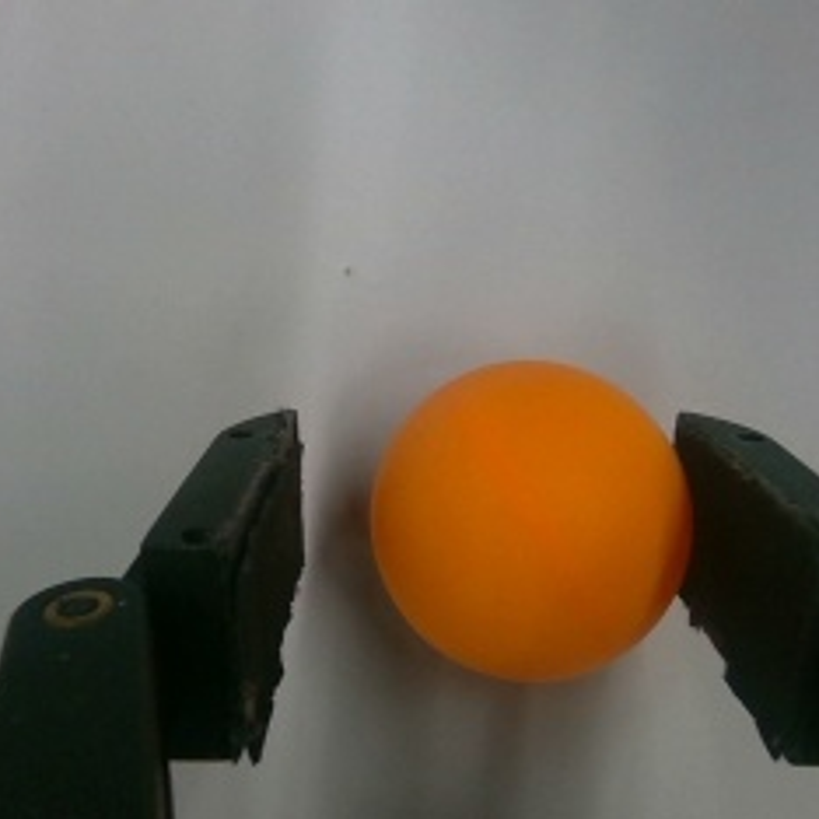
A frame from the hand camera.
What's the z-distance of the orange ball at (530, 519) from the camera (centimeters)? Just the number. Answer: 8.7
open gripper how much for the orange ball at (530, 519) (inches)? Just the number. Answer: 1.3
